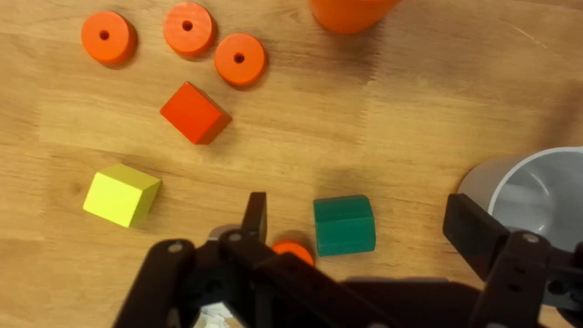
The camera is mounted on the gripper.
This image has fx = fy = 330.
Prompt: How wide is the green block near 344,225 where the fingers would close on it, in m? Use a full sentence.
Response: A gripper closing on the green block near 344,225 needs an opening of about 0.038 m.

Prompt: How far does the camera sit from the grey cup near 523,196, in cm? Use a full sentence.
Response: From the viewpoint of this photo, the grey cup near 523,196 is 24.7 cm away.

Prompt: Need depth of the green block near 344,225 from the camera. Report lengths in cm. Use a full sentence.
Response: The distance from the camera to the green block near 344,225 is 21.6 cm.

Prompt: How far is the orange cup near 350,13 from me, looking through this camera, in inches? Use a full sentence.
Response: The orange cup near 350,13 sits 7.5 in from the camera.

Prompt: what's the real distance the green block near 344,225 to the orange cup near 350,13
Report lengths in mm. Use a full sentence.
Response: From the green block near 344,225 to the orange cup near 350,13 it is 128 mm.

